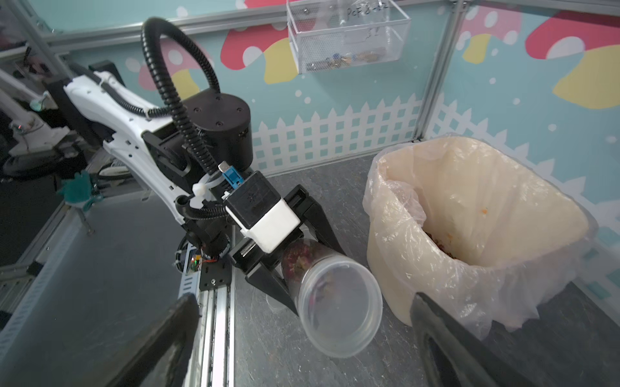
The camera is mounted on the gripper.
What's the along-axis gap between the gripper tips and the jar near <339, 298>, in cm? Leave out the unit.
3.4

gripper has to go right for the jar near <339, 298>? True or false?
true

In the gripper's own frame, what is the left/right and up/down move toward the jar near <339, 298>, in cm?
right: 2.1, then down: 3.5

